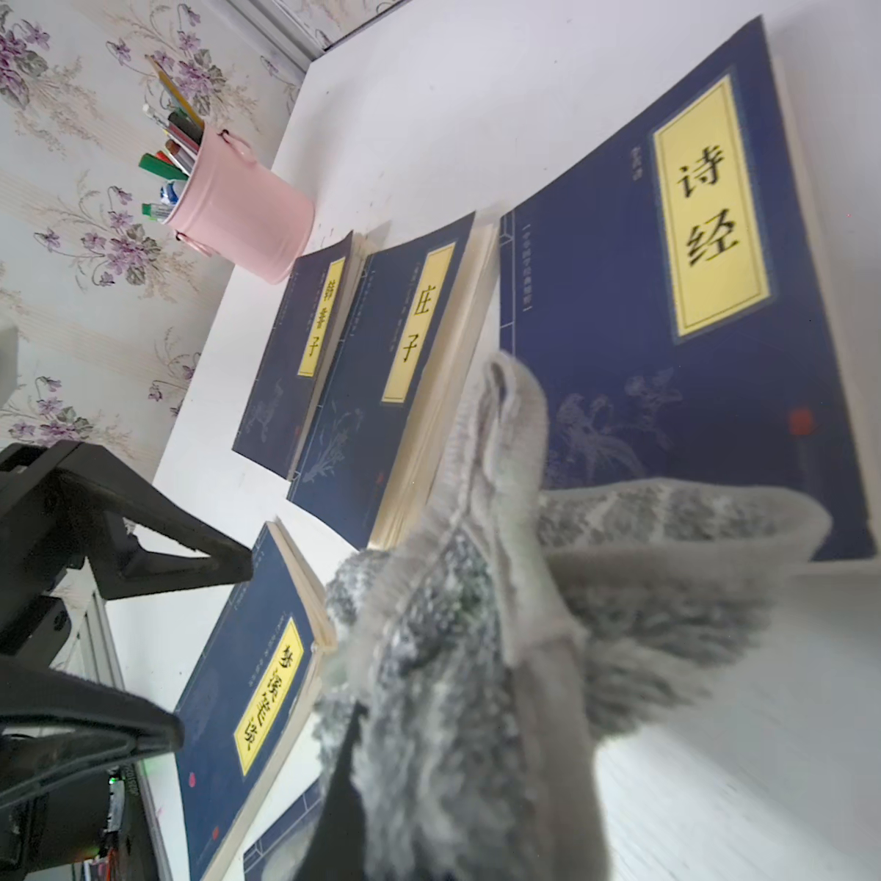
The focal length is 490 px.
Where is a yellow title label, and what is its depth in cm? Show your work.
Pixel: (260, 713)
Opposite edges: (239, 759), (298, 634)
Size in the image = √((298 − 239)² + (759 − 634)²) = 138 px
Actual size ≈ 9.2 cm
Distance from the camera = focal length × actual size ÷ size in the image = 490 × 9.2 ÷ 138 = 32.7 cm
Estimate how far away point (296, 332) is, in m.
0.420
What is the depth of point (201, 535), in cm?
20.0
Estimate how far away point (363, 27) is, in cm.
54.4
